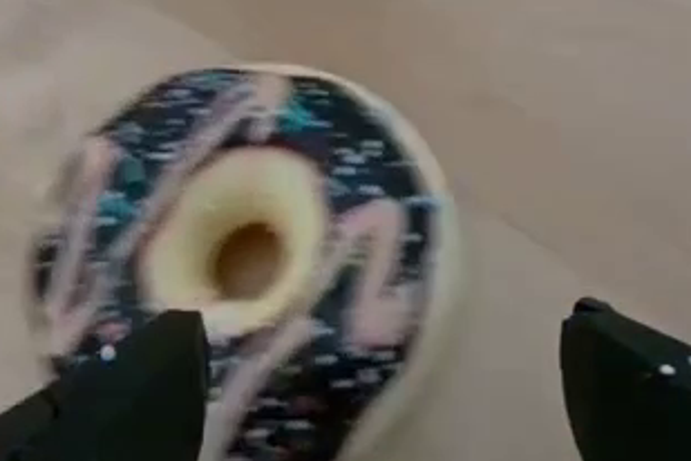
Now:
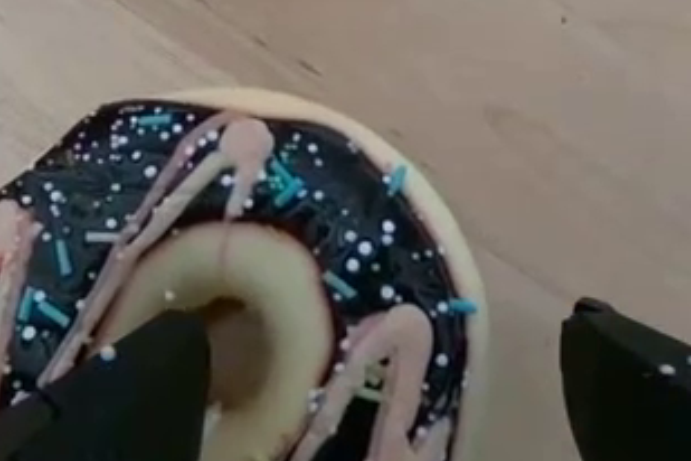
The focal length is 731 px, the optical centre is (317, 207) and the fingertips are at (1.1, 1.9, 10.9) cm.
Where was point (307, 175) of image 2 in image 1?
[313, 111]
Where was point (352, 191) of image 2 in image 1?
[346, 121]
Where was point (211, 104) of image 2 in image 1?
[248, 69]
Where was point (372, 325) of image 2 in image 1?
[358, 212]
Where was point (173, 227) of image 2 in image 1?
[215, 149]
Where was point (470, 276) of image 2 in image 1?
[438, 181]
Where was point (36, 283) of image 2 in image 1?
[116, 187]
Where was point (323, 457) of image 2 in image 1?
[320, 307]
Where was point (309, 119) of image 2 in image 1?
[318, 77]
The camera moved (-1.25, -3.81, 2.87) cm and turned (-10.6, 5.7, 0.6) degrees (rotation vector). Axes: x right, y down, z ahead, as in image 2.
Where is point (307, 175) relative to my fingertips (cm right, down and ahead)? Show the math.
In image 1: (313, 111)
Lens distortion: small
Corrected for the turn = (313, 111) rotated by (10.6, -5.7, -0.6) degrees = (236, -32)
Parallax in y = -32 − 175 = -207 px
Pixels from centre = -32 − 207 = -239 px
Depth = (focal length × move down − pixels from centre × move ahead) / parallax = (731 × (-3.81) − (-239) × 2.87) / (-207) = (-2785.11 − (-685.93)) / (-207) = -2099.18 / (-207) = 10.1 cm
Right of the camera = (x − centre x) × depth / focal length = (307 − 317) × 10.1 / 731 = -0.1 cm
Down from the camera = (y − centre y) × depth / focal length = (175 − 207) × 10.1 / 731 = -0.4 cm
Offset = (right, down, depth) − fingertips = (-0.1, -0.4, 10.1) − (1.1, 1.9, 10.9) = (-1.2, -2.3, -0.8) cm
Is that point where the fingertips would close? no
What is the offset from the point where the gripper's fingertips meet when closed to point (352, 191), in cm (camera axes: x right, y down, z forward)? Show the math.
In image 1: (346, 121)
Lens distortion: small
Corrected for the turn = (346, 121) rotated by (10.6, -5.7, -0.6) degrees = (271, -21)
Parallax in y = -21 − 191 = -212 px
Pixels from centre = -21 − 207 = -228 px
Depth = (focal length × move down − pixels from centre × move ahead) / parallax = (731 × (-3.81) − (-228) × 2.87) / (-212) = (-2785.11 − (-654.36)) / (-212) = -2130.75 / (-212) = 10.1 cm
Right of the camera = (x − centre x) × depth / focal length = (352 − 317) × 10.1 / 731 = 0.5 cm
Down from the camera = (y − centre y) × depth / focal length = (191 − 207) × 10.1 / 731 = -0.2 cm
Offset = (right, down, depth) − fingertips = (0.5, -0.2, 10.1) − (1.1, 1.9, 10.9) = (-0.6, -2.1, -0.8) cm
Is that point where the fingertips would close? no
